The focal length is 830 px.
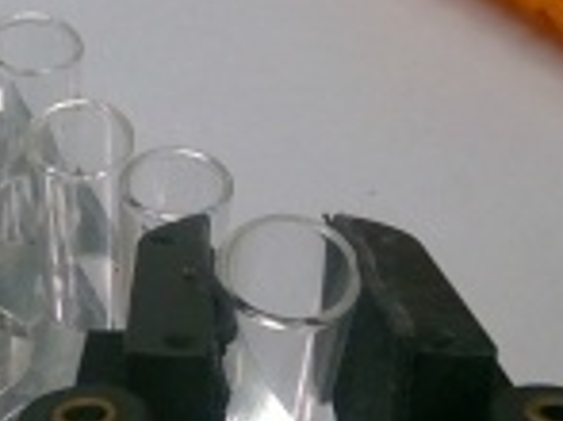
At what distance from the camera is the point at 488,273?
0.869 feet

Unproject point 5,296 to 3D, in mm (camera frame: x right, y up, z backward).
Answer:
(-47, -15, -138)

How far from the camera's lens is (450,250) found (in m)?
0.269

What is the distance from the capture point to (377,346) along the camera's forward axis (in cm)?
8.5

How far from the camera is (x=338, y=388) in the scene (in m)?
0.094

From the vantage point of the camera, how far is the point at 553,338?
252mm

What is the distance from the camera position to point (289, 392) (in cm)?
8.9

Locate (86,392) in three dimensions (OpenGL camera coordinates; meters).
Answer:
(-0.018, -0.017, -0.073)

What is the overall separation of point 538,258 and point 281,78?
11.2 cm

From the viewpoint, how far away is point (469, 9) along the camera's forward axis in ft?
1.218

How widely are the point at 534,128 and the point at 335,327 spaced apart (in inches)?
9.91

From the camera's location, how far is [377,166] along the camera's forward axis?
29.1cm

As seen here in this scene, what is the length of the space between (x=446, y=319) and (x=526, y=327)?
0.178m

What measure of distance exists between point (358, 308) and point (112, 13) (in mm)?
262

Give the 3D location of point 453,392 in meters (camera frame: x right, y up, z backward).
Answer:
(0.016, -0.017, -0.080)

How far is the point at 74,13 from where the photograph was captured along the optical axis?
32.2 cm
